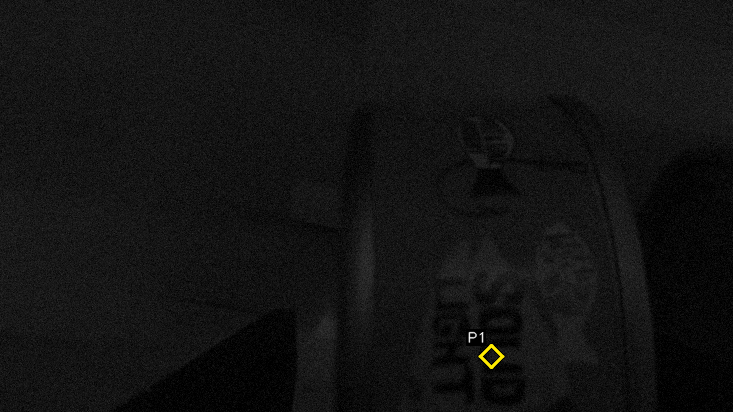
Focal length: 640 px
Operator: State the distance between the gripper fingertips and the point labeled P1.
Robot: about 1.6 in
